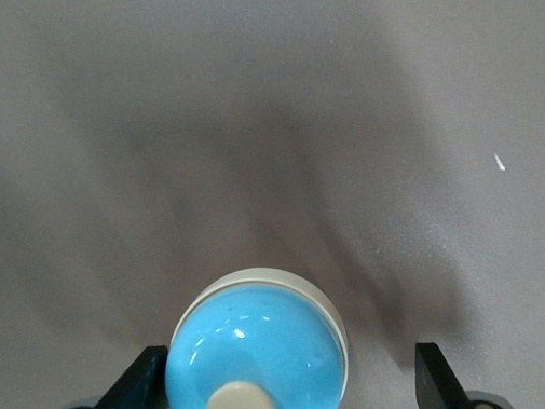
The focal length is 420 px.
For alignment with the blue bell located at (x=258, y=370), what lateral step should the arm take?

The TCP must translate sideways to align with the blue bell located at (x=258, y=370), by 0.7 cm left.

